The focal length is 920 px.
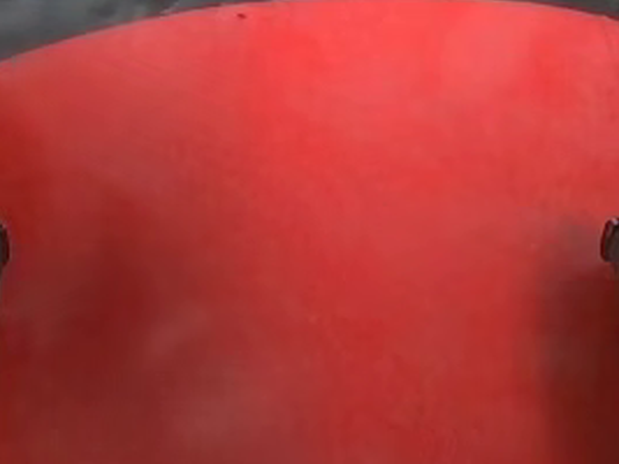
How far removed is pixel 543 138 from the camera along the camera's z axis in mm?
119

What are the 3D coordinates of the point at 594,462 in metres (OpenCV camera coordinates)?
(0.029, 0.024, 0.097)

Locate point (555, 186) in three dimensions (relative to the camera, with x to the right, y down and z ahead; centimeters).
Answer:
(3.0, -0.6, 11.5)

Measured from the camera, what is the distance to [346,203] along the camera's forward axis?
11.5 cm

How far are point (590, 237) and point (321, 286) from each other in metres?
0.033

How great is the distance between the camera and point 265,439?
0.325ft

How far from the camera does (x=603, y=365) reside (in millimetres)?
103

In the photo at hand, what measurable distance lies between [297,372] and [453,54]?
50 mm

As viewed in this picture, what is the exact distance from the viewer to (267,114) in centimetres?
12.3

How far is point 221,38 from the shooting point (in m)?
0.129

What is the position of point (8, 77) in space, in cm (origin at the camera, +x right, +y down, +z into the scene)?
(-4.4, -2.2, 12.7)

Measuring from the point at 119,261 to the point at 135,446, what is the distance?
0.024 metres

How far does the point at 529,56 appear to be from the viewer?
4.91 inches

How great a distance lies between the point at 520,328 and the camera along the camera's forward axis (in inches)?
4.17

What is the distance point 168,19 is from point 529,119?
53mm

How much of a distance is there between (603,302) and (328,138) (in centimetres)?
3.9

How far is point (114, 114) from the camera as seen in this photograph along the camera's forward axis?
12.4cm
